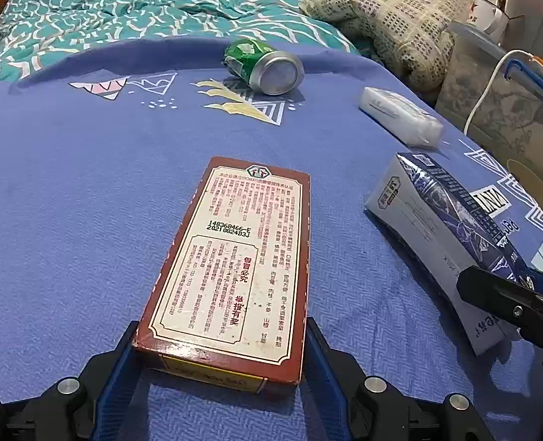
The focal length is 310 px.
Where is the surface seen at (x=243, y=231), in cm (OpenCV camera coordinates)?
(-1.2, 0.5, 12.9)

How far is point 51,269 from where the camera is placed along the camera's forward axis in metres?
0.12

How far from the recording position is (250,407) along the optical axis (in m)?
0.10

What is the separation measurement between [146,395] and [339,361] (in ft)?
0.24

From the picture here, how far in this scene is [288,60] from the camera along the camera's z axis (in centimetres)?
29.4

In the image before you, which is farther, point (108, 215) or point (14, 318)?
point (108, 215)

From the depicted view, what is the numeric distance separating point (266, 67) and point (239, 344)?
0.28 metres

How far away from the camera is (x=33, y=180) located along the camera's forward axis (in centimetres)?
16.6

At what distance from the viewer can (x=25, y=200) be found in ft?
0.49

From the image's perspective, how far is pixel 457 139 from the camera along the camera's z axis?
1.244 ft

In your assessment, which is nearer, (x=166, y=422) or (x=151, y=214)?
(x=166, y=422)

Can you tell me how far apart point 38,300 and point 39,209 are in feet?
0.23

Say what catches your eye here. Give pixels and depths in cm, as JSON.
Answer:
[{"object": "flat red cardboard box", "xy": [236, 267], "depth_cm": 11.5}, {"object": "dented green can", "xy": [262, 67], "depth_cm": 28.8}, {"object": "blue woven bedspread", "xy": [42, 178], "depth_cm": 16.8}]

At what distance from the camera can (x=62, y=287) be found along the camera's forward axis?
0.387 ft

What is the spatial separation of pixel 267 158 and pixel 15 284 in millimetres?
185

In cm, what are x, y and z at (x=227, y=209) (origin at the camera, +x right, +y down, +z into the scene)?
(-2.0, -0.5, 13.7)

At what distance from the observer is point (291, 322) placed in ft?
0.34
